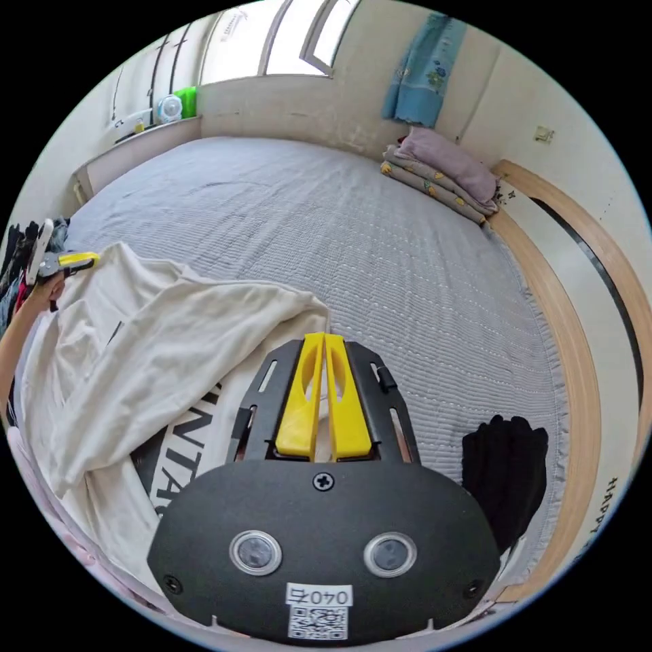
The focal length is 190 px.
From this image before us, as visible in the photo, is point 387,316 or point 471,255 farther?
point 471,255

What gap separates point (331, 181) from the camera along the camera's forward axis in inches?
20.87

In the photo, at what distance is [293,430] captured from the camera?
6.4 centimetres

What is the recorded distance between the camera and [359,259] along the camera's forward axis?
340mm

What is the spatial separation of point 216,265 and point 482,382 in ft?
1.634

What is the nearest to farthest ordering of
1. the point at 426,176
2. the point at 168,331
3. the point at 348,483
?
the point at 348,483
the point at 168,331
the point at 426,176

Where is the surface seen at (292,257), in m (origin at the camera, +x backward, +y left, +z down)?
(-0.307, 0.060, -0.130)

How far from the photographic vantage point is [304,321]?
0.230 metres

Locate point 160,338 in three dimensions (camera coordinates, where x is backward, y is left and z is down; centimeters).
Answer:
(-19.5, 22.0, 0.7)

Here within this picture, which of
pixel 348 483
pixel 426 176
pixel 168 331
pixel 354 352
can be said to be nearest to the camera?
pixel 348 483

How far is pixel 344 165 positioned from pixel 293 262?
30.93 inches

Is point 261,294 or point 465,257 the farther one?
point 465,257

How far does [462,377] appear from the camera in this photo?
263 mm

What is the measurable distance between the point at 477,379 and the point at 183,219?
0.678m

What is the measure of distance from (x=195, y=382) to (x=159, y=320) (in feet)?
0.370

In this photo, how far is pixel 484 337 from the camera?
322 millimetres

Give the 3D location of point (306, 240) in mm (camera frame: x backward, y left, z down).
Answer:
(-337, 40, -178)

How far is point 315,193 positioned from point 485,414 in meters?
0.652

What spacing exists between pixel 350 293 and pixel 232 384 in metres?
0.209

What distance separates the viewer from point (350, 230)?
38.5 centimetres

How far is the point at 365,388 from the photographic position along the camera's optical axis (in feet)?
0.259

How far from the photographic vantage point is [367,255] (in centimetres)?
35.0

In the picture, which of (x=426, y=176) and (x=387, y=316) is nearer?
(x=387, y=316)
